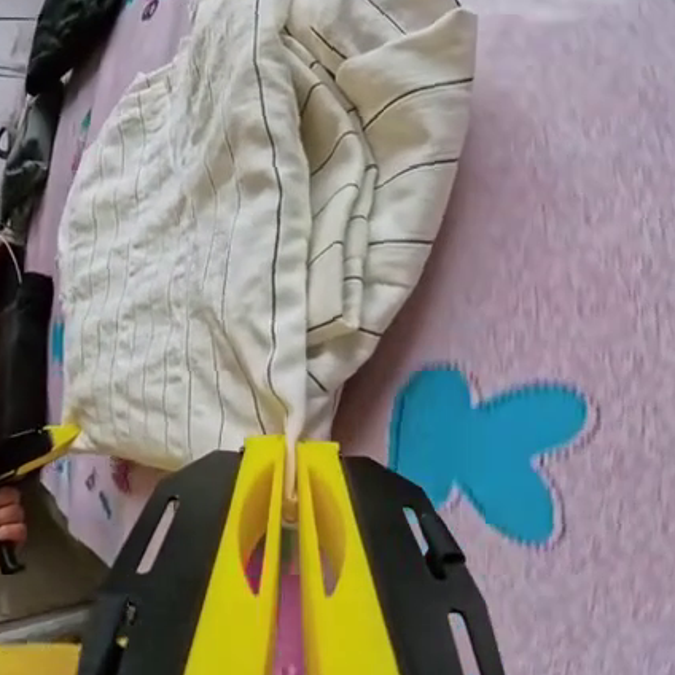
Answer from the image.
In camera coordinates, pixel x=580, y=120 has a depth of 18 centimetres.
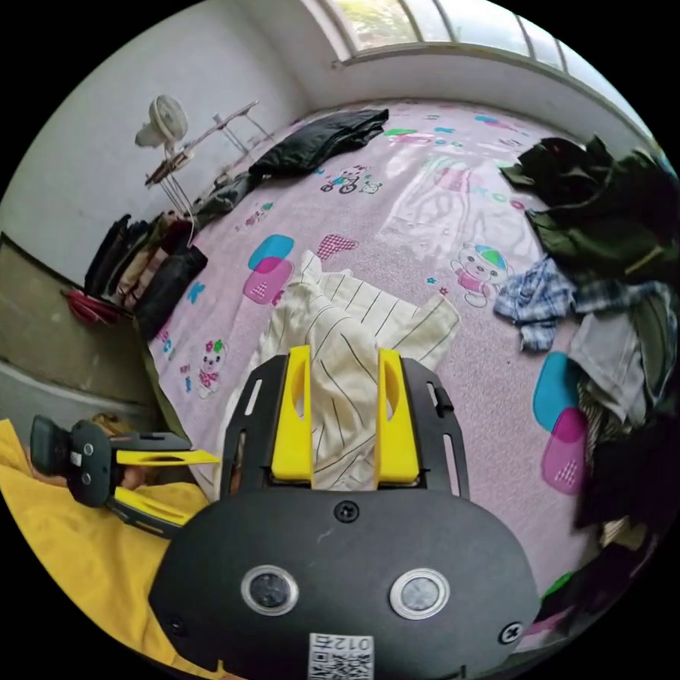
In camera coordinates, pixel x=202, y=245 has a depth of 74 centimetres.
